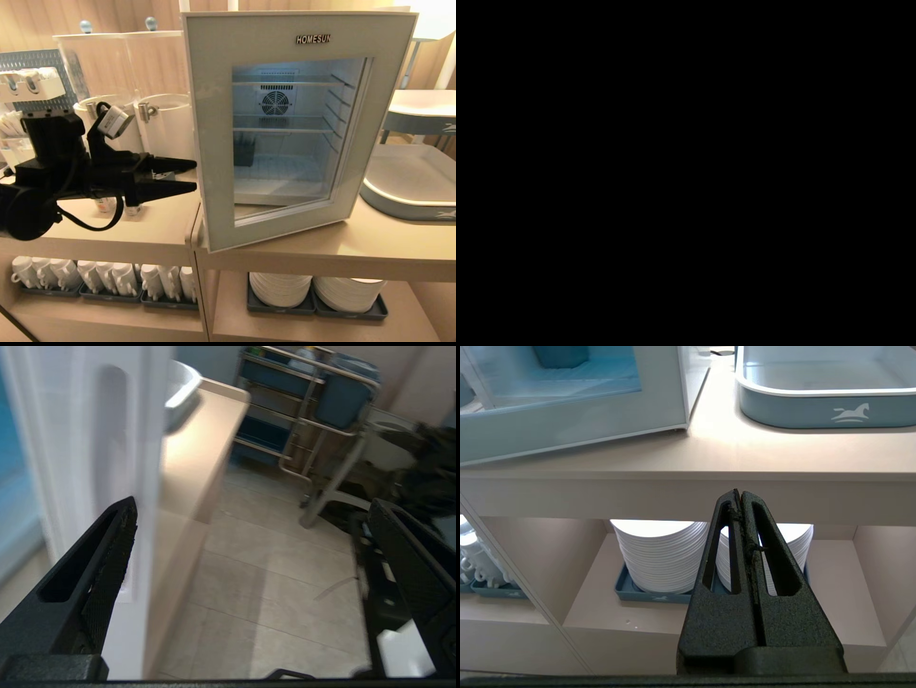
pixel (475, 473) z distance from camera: 48 centimeters.
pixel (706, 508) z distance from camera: 46 centimeters.
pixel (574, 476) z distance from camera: 46 centimeters.
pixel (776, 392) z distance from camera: 46 centimeters.
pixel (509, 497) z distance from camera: 52 centimeters.
